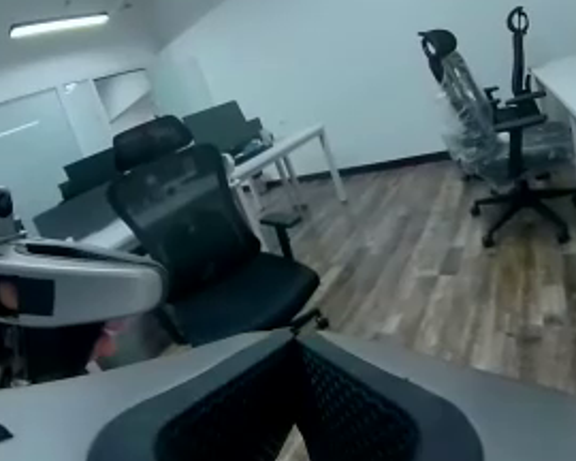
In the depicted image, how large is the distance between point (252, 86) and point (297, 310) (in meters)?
3.224

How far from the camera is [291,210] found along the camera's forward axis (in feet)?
10.794

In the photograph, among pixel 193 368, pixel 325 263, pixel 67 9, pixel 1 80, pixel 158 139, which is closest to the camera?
pixel 193 368

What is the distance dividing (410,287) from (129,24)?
4978 mm

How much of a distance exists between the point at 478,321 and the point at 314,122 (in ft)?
9.057

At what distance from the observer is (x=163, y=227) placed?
129.6 cm

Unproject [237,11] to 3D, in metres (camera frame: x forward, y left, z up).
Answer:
(3.206, 0.607, 2.524)

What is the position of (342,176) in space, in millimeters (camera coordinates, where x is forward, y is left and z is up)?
(3633, -626, 615)

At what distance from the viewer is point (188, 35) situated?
3770 mm

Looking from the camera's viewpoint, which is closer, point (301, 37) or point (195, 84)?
point (301, 37)

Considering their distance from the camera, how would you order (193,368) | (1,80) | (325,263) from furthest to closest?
(1,80) > (325,263) > (193,368)

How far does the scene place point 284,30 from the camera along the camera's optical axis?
3.028 metres

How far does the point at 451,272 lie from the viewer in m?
1.537

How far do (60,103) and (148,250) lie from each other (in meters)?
3.475

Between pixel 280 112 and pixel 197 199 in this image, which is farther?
pixel 280 112

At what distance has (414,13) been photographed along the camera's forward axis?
2.298 m

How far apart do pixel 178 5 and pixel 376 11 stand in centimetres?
284.7

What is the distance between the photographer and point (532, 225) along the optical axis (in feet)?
5.023

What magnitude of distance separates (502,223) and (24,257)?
1873 millimetres

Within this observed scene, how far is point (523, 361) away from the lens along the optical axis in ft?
3.116

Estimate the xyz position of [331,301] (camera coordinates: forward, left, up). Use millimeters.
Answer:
(1731, -232, -385)

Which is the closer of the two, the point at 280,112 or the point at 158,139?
the point at 158,139

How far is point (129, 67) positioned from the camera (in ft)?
12.947
